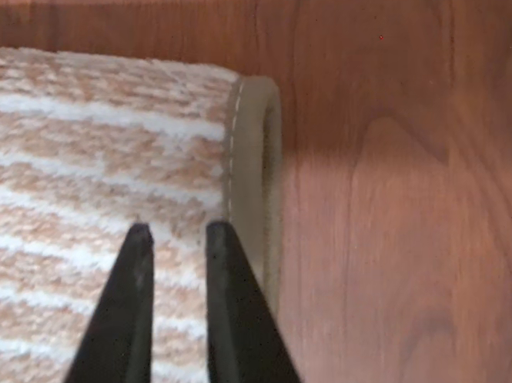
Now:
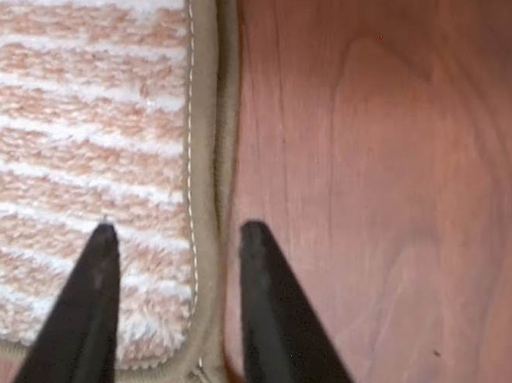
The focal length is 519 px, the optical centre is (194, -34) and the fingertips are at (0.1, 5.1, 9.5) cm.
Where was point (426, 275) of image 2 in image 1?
[443, 368]
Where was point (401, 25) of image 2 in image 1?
[418, 106]
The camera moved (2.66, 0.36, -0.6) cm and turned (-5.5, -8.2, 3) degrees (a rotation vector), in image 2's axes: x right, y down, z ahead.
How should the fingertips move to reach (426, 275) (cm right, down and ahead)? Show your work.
Match in image 1: (443, 368)
Lens distortion: small
With the camera's turn undone = (443, 368) rotated by (5.5, 8.2, -3) degrees = (541, 307)
Disparity in x = 541 − 426 = 115 px
Pixels from centre = 541 − 194 = 347 px
Depth = (focal length × move right − pixels from centre × move ahead) ÷ disparity = (519 × 2.66 − 347 × (-0.6)) ÷ 115 = (1380.54 − (-208.2)) ÷ 115 = 1588.74 ÷ 115 = 13.8 cm
Right of the camera ≈ 6.2 cm
Down from the camera ≈ 7.7 cm
From the fingertips = (right, down, depth) − fingertips = (6.2, 7.7, 13.8) − (0.1, 5.1, 9.5) = (6.1, 2.6, 4.3) cm
Would closing now pinch that exact spot? no
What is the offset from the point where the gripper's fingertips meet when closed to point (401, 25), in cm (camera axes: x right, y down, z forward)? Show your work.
Match in image 1: (418, 106)
Lens distortion: small
With the camera's turn undone = (418, 106) rotated by (5.5, 8.2, -3) degrees = (513, 48)
Disparity in x = 513 − 401 = 112 px
Pixels from centre = 513 − 194 = 319 px
Depth = (focal length × move right − pixels from centre × move ahead) ÷ disparity = (519 × 2.66 − 319 × (-0.6)) ÷ 112 = (1380.54 − (-191.4)) ÷ 112 = 1571.94 ÷ 112 = 14.0 cm
Right of the camera = (x − centre x) × depth ÷ focal length = (401 − 194) × 14.0 ÷ 519 = 5.6 cm
Down from the camera = (y − centre y) × depth ÷ focal length = (25 − (-34)) × 14.0 ÷ 519 = 1.6 cm
From the fingertips = (right, down, depth) − fingertips = (5.6, 1.6, 14.0) − (0.1, 5.1, 9.5) = (5.5, -3.5, 4.5) cm
Would closing now pinch that exact spot? no
